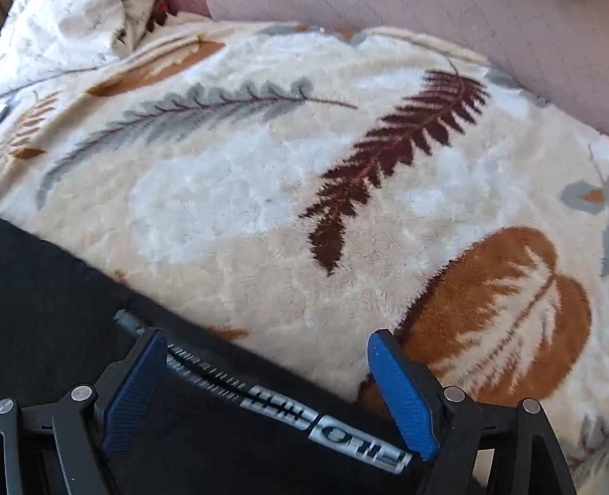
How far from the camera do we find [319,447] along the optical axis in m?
0.101

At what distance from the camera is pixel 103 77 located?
9.38 inches

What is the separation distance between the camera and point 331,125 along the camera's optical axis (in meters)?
0.181

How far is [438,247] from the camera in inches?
5.66

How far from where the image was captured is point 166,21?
27.9 cm

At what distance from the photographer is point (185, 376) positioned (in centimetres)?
11.4

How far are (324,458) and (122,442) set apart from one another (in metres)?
0.078

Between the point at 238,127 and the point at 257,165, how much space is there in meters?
0.039

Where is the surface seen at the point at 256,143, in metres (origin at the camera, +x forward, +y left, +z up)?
(0.177, 0.029, 0.065)

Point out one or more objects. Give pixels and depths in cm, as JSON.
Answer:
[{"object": "pants", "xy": [28, 304], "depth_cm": 12.7}]

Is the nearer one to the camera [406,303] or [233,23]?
[406,303]

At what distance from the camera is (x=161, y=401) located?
0.360 ft

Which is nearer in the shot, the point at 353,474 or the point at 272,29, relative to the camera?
the point at 353,474

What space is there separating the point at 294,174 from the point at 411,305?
9.4 cm

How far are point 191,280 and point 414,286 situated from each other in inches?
4.32

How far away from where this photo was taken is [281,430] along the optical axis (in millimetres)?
105

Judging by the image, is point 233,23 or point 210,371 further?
point 233,23

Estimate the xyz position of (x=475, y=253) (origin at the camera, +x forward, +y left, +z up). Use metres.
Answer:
(0.142, -0.092, -0.003)
